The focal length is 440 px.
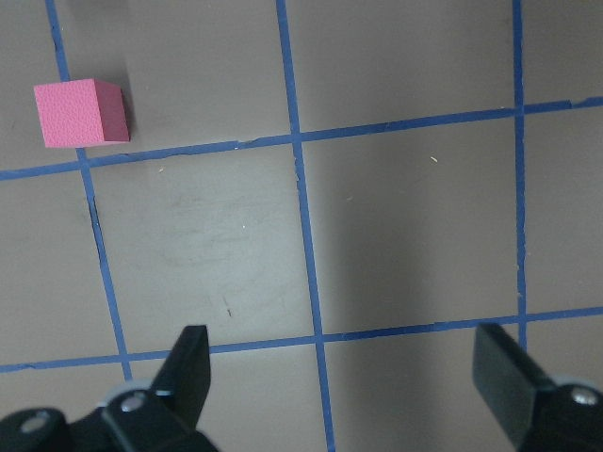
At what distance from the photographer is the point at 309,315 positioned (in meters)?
0.514

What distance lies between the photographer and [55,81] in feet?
1.530

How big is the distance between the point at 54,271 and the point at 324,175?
0.332 metres

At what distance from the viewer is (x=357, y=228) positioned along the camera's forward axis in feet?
1.610

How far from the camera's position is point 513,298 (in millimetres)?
503

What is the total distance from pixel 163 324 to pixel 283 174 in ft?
0.748

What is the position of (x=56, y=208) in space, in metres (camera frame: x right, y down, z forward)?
(-0.285, -0.018, 0.495)

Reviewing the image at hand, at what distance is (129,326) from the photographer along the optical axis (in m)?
0.523

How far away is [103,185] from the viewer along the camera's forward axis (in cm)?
48.8

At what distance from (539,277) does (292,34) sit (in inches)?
14.92

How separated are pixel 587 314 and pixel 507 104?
0.849 ft

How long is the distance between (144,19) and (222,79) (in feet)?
0.323

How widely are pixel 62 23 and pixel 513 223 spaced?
52.4 centimetres

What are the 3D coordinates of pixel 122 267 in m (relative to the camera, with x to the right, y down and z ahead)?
(-0.214, 0.050, 0.508)

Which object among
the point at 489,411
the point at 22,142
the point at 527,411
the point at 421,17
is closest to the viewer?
the point at 527,411

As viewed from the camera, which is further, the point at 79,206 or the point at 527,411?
the point at 79,206

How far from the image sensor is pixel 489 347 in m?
0.131

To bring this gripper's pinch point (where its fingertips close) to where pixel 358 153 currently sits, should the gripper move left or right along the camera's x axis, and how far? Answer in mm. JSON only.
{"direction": "right", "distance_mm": 41}

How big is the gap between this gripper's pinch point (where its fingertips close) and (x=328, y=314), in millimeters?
360

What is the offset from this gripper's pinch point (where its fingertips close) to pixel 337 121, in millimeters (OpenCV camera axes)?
(19, -147, 308)

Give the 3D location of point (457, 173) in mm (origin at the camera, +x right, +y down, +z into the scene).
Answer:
(160, -54, 475)

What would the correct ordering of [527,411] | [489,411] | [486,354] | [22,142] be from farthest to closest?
1. [489,411]
2. [22,142]
3. [486,354]
4. [527,411]

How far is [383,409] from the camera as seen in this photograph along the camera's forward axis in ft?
1.765

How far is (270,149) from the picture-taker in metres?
0.475

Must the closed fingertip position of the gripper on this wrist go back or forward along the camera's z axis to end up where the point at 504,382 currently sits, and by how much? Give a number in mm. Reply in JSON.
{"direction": "back", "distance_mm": 39}

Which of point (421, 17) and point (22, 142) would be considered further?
point (22, 142)

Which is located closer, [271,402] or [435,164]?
[435,164]
